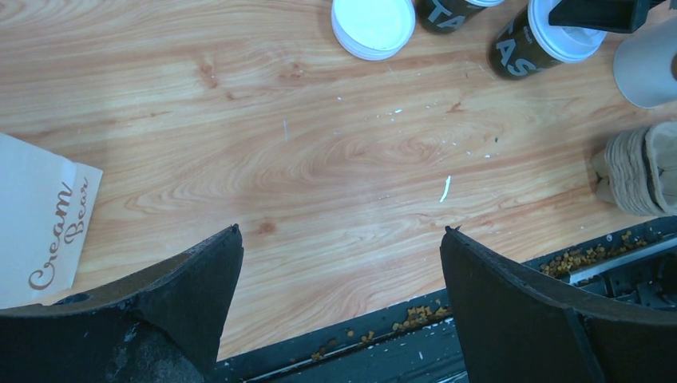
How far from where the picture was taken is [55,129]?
0.32 m

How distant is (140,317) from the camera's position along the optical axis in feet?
0.24

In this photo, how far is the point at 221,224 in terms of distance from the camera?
346mm

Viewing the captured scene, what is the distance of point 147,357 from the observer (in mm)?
76

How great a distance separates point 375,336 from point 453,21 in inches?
14.32

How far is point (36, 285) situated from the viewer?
0.847 ft

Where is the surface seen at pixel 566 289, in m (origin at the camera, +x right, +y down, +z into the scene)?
(0.056, 0.024, 0.086)

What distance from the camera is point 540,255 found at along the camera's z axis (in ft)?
1.41

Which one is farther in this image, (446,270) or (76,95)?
(76,95)

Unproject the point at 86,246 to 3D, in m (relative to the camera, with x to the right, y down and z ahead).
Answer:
(-0.240, 0.048, 0.317)

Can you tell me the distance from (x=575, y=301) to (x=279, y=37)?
1.241 ft

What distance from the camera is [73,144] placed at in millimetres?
321

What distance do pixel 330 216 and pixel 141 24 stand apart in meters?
0.27

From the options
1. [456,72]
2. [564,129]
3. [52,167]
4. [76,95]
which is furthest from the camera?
[564,129]

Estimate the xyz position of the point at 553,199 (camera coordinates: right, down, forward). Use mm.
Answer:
(269, 5, 442)

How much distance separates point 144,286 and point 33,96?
0.35 metres

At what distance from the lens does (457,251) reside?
5.02 inches

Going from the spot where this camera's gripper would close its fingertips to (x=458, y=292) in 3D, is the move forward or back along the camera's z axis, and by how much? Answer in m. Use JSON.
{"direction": "back", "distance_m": 0.022}

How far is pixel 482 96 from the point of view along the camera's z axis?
0.43 m

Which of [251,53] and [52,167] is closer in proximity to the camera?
[52,167]

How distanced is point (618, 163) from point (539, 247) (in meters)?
0.13

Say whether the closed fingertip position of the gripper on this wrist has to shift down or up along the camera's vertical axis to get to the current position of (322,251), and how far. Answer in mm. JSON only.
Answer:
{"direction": "down", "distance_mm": 43}

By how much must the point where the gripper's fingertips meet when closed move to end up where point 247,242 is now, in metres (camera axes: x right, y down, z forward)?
(-0.098, 0.031, 0.201)

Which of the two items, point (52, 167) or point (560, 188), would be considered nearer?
point (52, 167)

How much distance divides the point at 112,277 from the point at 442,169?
1.184 ft

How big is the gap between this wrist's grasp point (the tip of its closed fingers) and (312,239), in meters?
0.22

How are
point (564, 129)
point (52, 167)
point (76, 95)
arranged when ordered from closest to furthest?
point (52, 167), point (76, 95), point (564, 129)
